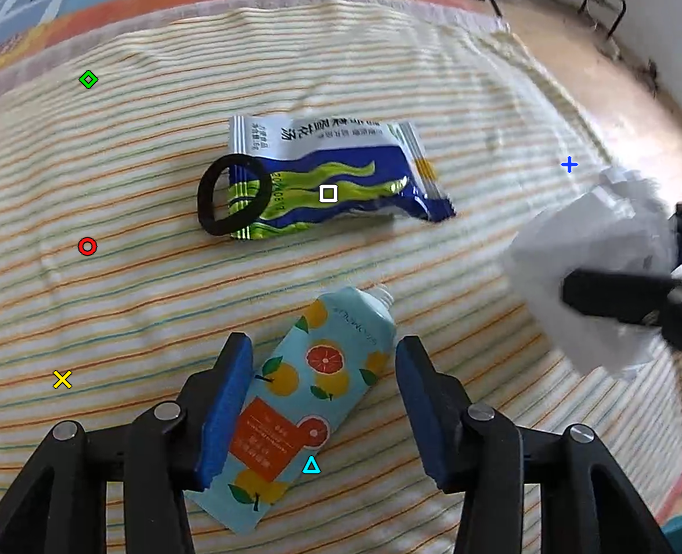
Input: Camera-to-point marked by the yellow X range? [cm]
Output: approx. 10.6 cm
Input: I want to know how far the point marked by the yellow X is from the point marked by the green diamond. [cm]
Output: approx. 18.6 cm
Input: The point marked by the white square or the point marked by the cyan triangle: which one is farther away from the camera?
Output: the point marked by the white square
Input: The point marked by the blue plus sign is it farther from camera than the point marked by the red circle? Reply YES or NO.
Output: YES
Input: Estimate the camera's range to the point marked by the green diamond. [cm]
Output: approx. 16.2 cm
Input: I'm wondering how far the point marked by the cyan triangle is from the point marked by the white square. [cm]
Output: approx. 10.6 cm
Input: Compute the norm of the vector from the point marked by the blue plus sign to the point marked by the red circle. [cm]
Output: approx. 31.0 cm
